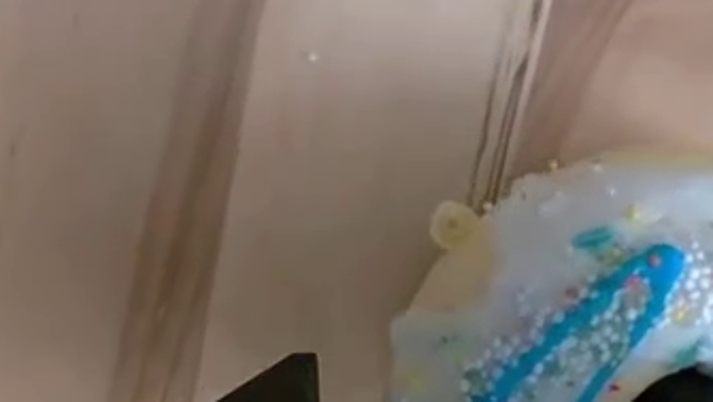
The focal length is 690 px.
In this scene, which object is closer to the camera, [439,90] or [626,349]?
[626,349]

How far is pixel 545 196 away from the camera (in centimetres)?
8.9

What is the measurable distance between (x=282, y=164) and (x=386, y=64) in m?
0.023

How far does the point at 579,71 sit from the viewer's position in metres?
0.111

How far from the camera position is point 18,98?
0.377 feet

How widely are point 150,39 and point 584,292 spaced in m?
0.076

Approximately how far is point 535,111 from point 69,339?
86 mm

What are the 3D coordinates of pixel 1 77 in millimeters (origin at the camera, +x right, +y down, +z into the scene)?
(-55, -19, 115)

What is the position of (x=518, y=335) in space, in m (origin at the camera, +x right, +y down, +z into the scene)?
(0.020, 0.016, 0.082)

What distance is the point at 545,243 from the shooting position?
0.279 ft

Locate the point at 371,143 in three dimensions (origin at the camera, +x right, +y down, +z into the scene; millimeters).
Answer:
(3, -9, 113)

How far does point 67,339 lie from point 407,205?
0.061m

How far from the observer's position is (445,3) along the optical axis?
11.1 centimetres

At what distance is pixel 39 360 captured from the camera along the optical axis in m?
0.119

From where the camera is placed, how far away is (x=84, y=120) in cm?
11.5

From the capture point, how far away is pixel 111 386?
0.388 feet

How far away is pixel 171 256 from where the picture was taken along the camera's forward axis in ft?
0.380

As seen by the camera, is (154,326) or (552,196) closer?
(552,196)

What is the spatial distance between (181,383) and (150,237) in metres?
0.025

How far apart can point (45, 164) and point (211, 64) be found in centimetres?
3.1
